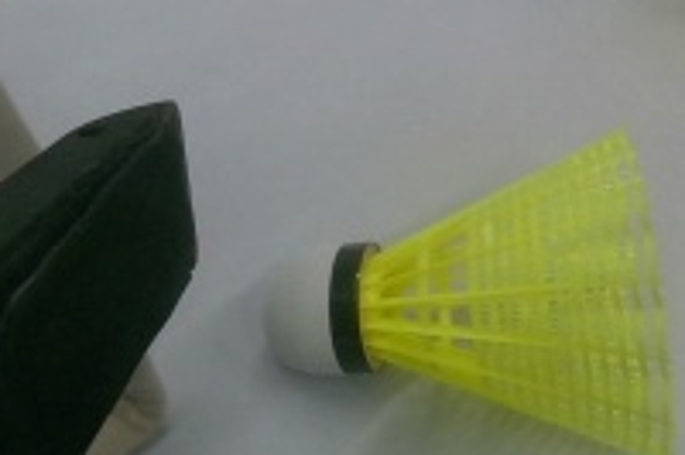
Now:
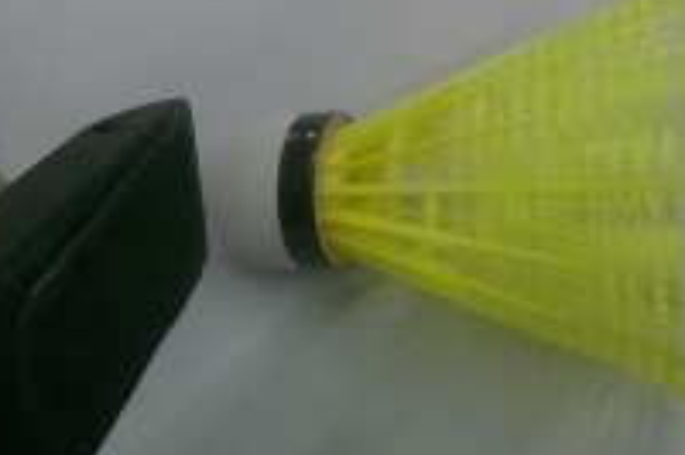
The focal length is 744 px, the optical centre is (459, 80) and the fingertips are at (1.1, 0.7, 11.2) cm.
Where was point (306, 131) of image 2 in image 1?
[349, 258]
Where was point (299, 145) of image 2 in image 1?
[344, 269]
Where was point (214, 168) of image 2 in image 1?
[276, 287]
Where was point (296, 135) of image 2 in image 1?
[341, 261]
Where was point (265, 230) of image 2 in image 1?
[318, 340]
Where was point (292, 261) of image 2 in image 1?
[339, 367]
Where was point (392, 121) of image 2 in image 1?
[417, 246]
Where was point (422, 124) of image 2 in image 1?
[443, 248]
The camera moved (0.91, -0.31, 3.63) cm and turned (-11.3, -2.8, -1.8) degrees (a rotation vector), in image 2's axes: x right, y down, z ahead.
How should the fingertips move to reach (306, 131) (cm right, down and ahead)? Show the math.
In image 1: (349, 258)
Lens distortion: small
Corrected for the turn = (349, 258) rotated by (11.3, 2.8, 1.8) degrees = (385, 105)
Parallax in x = 385 - 306 = 79 px
Pixels from centre = 385 - 459 = -74 px
Depth = (focal length * move right - pixels from centre * move ahead) / parallax = (744 * 0.91 - (-74) * 3.63) / 79 = (677.04 - (-268.62)) / 79 = 945.66 / 79 = 12.0 cm
Right of the camera = (x - centre x) * depth / focal length = (306 - 459) * 12.0 / 744 = -2.5 cm
Down from the camera = (y - centre y) * depth / focal length = (131 - 80) * 12.0 / 744 = 0.8 cm
From the fingertips = (right, down, depth) - fingertips = (-2.5, 0.8, 12.0) - (1.1, 0.7, 11.2) = (-3.6, 0.1, 0.8) cm
If I closed now, would that point be between the fingertips? maybe
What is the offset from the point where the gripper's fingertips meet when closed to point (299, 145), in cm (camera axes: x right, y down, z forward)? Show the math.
In image 1: (344, 269)
Lens distortion: small
Corrected for the turn = (344, 269) rotated by (11.3, 2.8, 1.8) degrees = (380, 115)
Parallax in x = 380 - 299 = 81 px
Pixels from centre = 380 - 459 = -79 px
Depth = (focal length * move right - pixels from centre * move ahead) / parallax = (744 * 0.91 - (-79) * 3.63) / 81 = (677.04 - (-286.77)) / 81 = 963.81 / 81 = 11.9 cm
Right of the camera = (x - centre x) * depth / focal length = (299 - 459) * 11.9 / 744 = -2.6 cm
Down from the camera = (y - centre y) * depth / focal length = (145 - 80) * 11.9 / 744 = 1.0 cm
From the fingertips = (right, down, depth) - fingertips = (-2.6, 1.0, 11.9) - (1.1, 0.7, 11.2) = (-3.7, 0.3, 0.7) cm
If I closed now, would that point be between the fingertips? maybe
